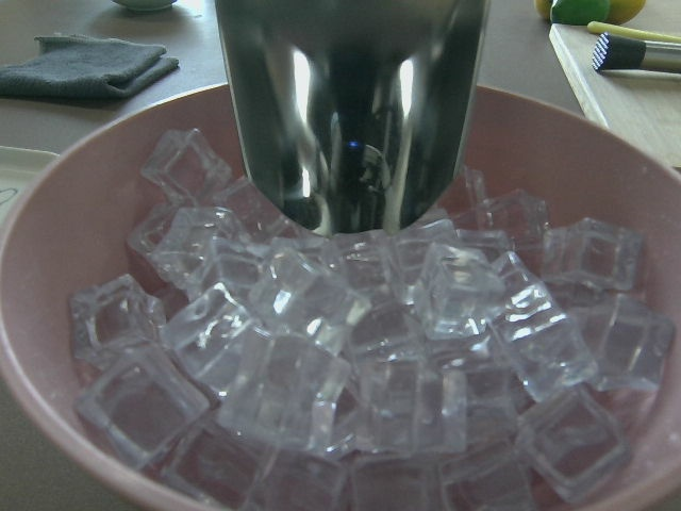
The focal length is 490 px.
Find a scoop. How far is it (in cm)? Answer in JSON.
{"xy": [353, 91], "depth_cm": 12.5}
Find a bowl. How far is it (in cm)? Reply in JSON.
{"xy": [67, 228], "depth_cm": 15.9}
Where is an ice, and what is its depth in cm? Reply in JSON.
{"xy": [587, 449], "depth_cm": 10.9}
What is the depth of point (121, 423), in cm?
11.4
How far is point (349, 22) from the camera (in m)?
0.116
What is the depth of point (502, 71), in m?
0.496
